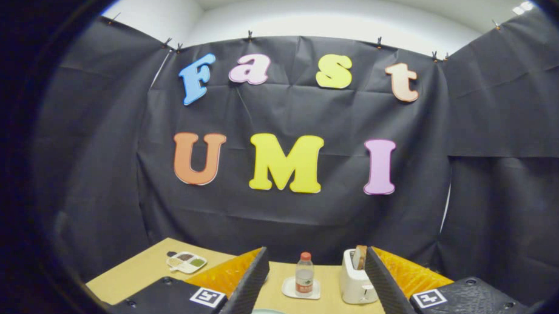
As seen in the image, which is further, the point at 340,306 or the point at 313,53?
the point at 313,53

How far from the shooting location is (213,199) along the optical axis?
0.972 metres

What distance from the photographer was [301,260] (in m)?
0.507

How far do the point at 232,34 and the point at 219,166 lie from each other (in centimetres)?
102.6

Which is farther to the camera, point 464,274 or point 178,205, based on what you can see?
point 178,205

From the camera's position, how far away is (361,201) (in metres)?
0.853

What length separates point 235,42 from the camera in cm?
105.5

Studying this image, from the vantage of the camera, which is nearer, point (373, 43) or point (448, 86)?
point (448, 86)

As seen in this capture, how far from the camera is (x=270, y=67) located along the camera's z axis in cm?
102.2

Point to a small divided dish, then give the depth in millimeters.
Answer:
[186,260], 680 millimeters

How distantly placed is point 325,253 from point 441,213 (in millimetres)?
676

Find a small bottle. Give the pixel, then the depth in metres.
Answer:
(304, 274), 0.494 metres

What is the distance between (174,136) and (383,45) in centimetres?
143.5

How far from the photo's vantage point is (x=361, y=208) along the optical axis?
0.849 meters

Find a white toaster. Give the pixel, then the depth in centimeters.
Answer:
[355, 285], 42.0 centimeters

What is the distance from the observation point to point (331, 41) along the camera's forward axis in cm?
97.5

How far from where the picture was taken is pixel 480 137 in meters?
0.528

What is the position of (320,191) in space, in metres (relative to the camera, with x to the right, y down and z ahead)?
(0.191, 0.191, 0.906)

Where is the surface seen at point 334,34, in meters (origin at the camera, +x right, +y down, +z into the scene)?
(0.293, -0.910, 0.980)

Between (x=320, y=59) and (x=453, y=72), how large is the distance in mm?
821
